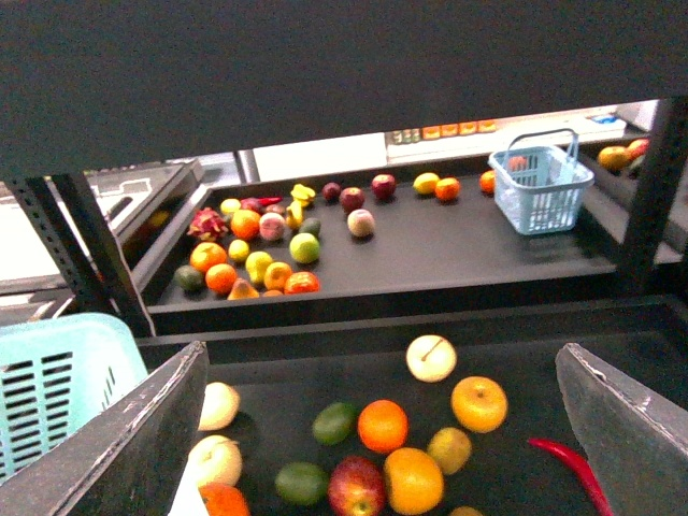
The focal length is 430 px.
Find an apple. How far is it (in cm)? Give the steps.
Pixel: (357, 486)
Edges: (328, 485), (384, 485)
Apparent size = 384 − 328 = 56 px
Actual size ≈ 8.1 cm
Distance = focal length × actual size ÷ apparent size = 430 × 8.1 ÷ 56 = 62.2 cm
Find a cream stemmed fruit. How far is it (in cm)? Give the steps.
Pixel: (431, 358)
Edges: (405, 358), (456, 358)
Apparent size = 456 − 405 = 51 px
Actual size ≈ 9.6 cm
Distance = focal length × actual size ÷ apparent size = 430 × 9.6 ÷ 51 = 80.9 cm
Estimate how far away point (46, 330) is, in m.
0.389
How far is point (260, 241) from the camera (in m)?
1.568
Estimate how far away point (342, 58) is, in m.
0.280
